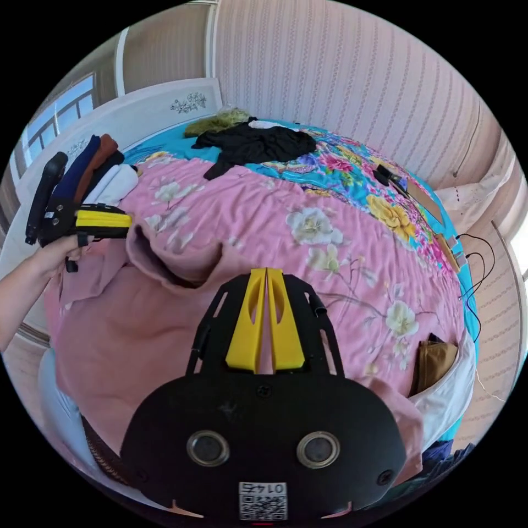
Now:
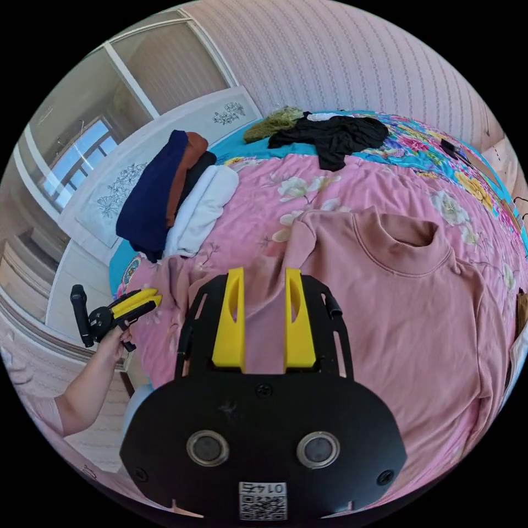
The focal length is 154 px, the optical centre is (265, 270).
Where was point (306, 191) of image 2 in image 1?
[173, 197]
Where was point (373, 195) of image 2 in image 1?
[217, 206]
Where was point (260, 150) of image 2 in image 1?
[183, 149]
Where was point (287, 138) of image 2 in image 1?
[209, 141]
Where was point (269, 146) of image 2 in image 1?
[193, 145]
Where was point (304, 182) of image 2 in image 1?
[178, 188]
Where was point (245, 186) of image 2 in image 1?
[141, 184]
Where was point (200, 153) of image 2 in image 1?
[107, 155]
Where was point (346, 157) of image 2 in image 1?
[234, 166]
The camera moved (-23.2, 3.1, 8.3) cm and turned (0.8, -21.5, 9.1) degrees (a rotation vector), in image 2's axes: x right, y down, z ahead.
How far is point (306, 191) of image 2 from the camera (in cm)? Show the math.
In image 1: (173, 197)
Lens distortion: too large to triangulate
Estimated depth: about 34.1 cm
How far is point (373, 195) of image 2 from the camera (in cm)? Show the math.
In image 1: (217, 206)
Lens distortion: too large to triangulate
Estimated depth: about 25.8 cm
